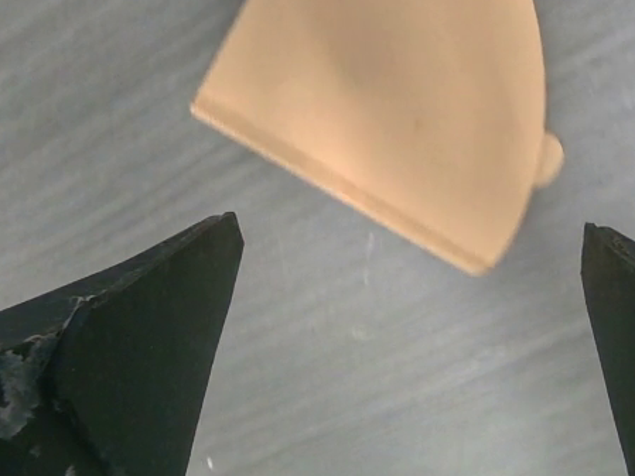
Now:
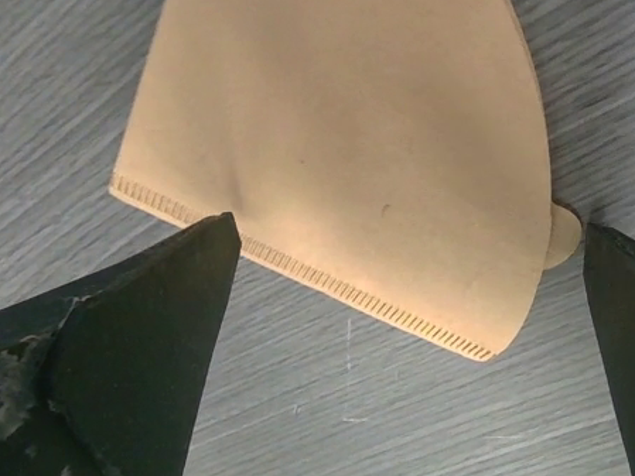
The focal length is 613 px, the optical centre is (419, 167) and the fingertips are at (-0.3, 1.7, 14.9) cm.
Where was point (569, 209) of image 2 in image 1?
[555, 137]
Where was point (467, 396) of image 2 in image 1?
[462, 306]
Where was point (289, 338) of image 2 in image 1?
[316, 253]
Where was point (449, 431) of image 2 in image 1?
[444, 346]
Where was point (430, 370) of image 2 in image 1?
[433, 282]
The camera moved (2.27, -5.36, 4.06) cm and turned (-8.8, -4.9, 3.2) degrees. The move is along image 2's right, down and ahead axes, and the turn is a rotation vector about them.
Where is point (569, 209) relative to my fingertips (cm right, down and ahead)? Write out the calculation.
Match in image 1: (555, 137)
Lens distortion: small
Corrected for the turn = (555, 137) rotated by (8.8, 4.9, -3.2) degrees = (610, 30)
Disparity in y = 30 − 209 = -179 px
Pixels from centre = 30 − 167 = -137 px
Depth = (focal length × move down − pixels from centre × move ahead) / disparity = (613 × (-5.36) − (-137) × 4.06) / (-179) = (-3285.68 − (-556.22)) / (-179) = -2729.46 / (-179) = 15.2 cm
Right of the camera = (x − centre x) × depth / focal length = (569 − 419) × 15.2 / 613 = 3.7 cm
Down from the camera = (y − centre y) × depth / focal length = (209 − 167) × 15.2 / 613 = 1.0 cm
Offset = (right, down, depth) − fingertips = (3.7, 1.0, 15.2) − (-0.3, 1.7, 14.9) = (4.0, -0.7, 0.3) cm
Between the fingers? maybe
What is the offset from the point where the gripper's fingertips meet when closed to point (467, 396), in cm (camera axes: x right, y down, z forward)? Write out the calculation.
Match in image 1: (462, 306)
Lens distortion: small
Corrected for the turn = (462, 306) rotated by (8.8, 4.9, -3.2) degrees = (519, 206)
Disparity in y = 206 − 396 = -190 px
Pixels from centre = 206 − 167 = 39 px
Depth = (focal length × move down − pixels from centre × move ahead) / disparity = (613 × (-5.36) − 39 × 4.06) / (-190) = (-3285.68 − 158.34) / (-190) = -3444.02 / (-190) = 18.1 cm
Right of the camera = (x − centre x) × depth / focal length = (467 − 419) × 18.1 / 613 = 1.4 cm
Down from the camera = (y − centre y) × depth / focal length = (396 − 167) × 18.1 / 613 = 6.8 cm
Offset = (right, down, depth) − fingertips = (1.4, 6.8, 18.1) − (-0.3, 1.7, 14.9) = (1.7, 5.1, 3.2) cm
Between the fingers? no
